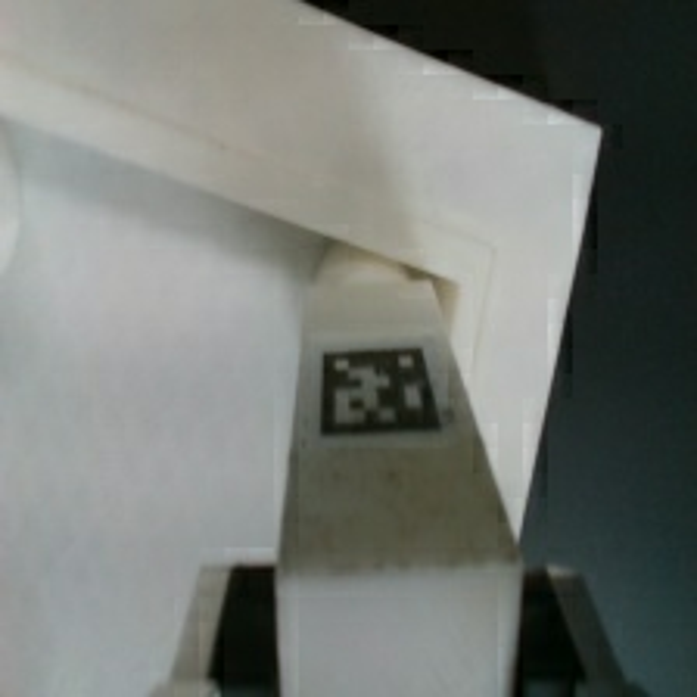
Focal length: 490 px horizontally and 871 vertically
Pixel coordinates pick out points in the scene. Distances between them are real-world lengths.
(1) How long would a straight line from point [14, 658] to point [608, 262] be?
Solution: 200 millimeters
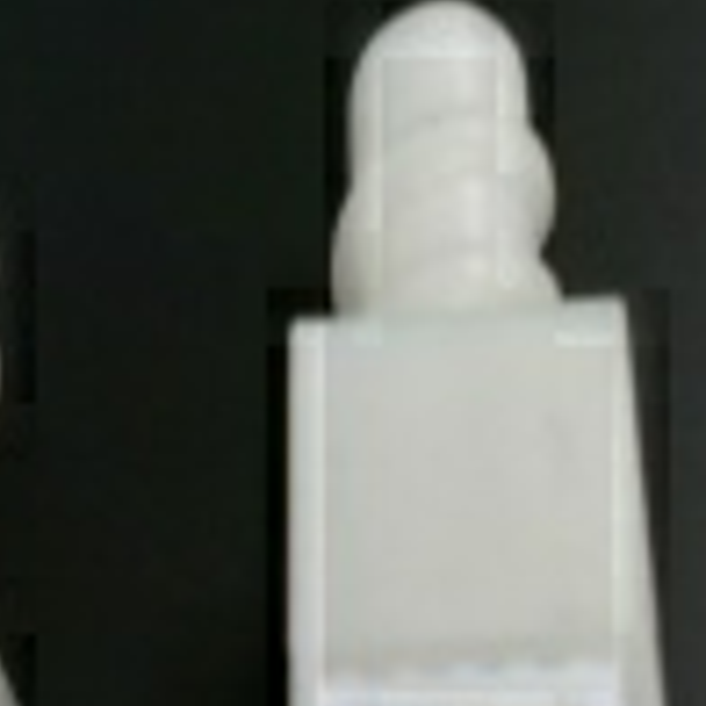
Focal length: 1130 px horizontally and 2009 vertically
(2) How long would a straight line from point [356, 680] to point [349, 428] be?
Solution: 13 millimeters
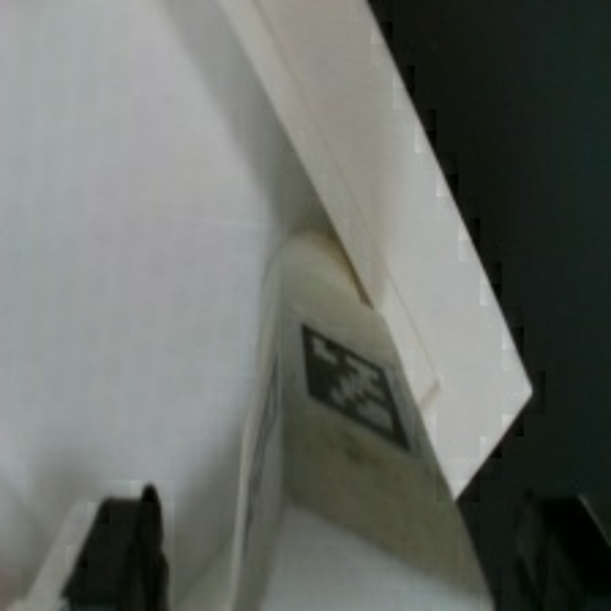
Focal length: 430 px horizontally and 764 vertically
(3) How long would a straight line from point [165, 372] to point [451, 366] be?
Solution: 95 millimeters
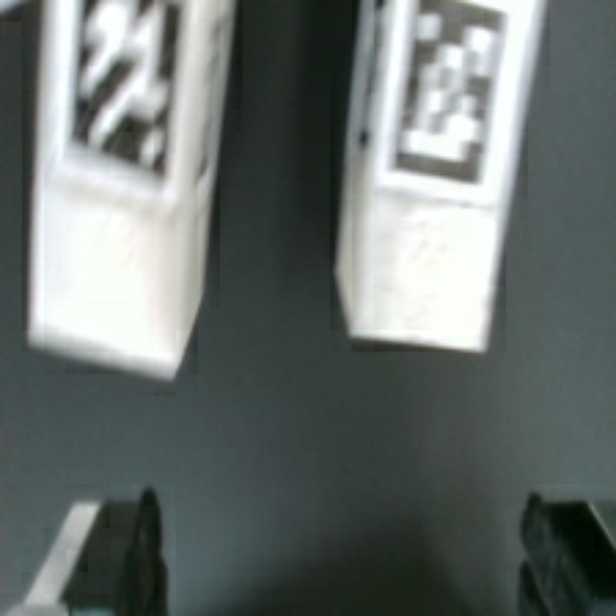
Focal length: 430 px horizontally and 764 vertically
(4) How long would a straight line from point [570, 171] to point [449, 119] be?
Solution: 59 millimeters
